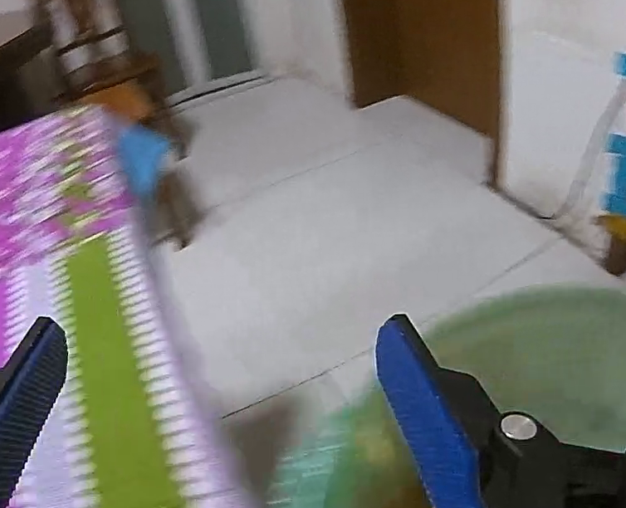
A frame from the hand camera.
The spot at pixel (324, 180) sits 1.80 metres from the camera.
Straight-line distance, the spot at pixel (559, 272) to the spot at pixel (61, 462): 1.36 metres.
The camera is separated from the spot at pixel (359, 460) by 0.22 metres.
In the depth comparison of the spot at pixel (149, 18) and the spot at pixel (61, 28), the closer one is the spot at pixel (61, 28).
